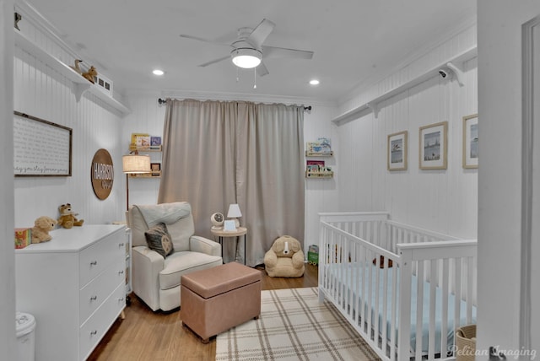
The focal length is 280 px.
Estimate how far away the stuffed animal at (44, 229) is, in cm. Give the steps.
Edges: (43, 216), (43, 242)
Real size ≈ 17.9 cm
Size in pixels = 242 − 216 = 26 px
Depth = focal length × real size / size in pixels = 280 × 17.9 / 26 = 192.8 cm
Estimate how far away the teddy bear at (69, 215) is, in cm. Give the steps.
Edges: (57, 220), (84, 220)
Real size ≈ 22.5 cm
Size in pixels = 84 − 57 = 27 px
Depth = focal length × real size / size in pixels = 280 × 22.5 / 27 = 233.3 cm
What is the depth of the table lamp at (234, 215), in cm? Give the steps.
Edges: (231, 203), (237, 227)
Real size ≈ 33.1 cm
Size in pixels = √((237 − 231)² + (227 − 203)²) = 25 px
Depth = focal length × real size / size in pixels = 280 × 33.1 / 25 = 370.7 cm
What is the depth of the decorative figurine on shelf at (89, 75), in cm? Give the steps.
Edges: (84, 71), (95, 82)
Real size ≈ 14.7 cm
Size in pixels = √((95 − 84)² + (82 − 71)²) = 16 px
Depth = focal length × real size / size in pixels = 280 × 14.7 / 16 = 257.2 cm
